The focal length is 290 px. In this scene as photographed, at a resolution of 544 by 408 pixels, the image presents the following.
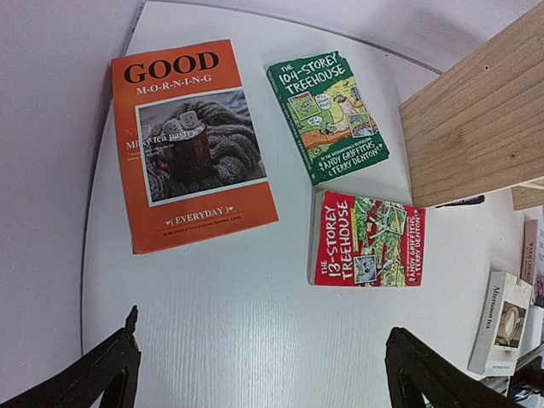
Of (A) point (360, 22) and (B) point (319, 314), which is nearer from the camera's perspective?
(B) point (319, 314)

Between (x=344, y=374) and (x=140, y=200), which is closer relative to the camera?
(x=140, y=200)

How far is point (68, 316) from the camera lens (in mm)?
270

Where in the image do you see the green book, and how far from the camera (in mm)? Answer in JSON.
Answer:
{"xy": [329, 113], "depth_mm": 421}

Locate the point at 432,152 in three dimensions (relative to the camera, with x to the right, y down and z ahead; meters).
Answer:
(0.261, -0.082, 0.420)

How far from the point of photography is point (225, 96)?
1.194 ft

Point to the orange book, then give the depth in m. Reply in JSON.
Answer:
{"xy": [191, 143], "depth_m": 0.344}

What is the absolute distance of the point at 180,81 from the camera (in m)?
0.354

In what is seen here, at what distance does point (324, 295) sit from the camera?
396 millimetres

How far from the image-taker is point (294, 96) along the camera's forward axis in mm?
413

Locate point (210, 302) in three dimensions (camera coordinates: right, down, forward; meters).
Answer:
(-0.078, 0.126, 0.354)

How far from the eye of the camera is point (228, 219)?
338 mm

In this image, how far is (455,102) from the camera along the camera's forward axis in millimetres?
365

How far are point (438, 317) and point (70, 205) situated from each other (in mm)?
597

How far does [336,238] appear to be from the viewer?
15.64 inches

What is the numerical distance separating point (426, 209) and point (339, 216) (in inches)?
7.74

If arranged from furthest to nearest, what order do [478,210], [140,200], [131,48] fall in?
1. [478,210]
2. [131,48]
3. [140,200]

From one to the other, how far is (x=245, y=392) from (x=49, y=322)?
10.37 inches

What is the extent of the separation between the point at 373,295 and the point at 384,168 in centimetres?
20.6
